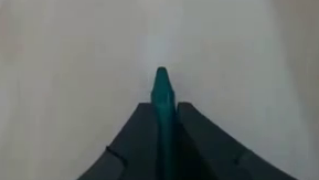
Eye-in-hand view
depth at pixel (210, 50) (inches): 5.0
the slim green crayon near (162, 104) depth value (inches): 4.1
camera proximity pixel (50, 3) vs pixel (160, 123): pixel (160, 123)
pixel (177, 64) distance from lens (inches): 4.9
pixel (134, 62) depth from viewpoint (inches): 5.0
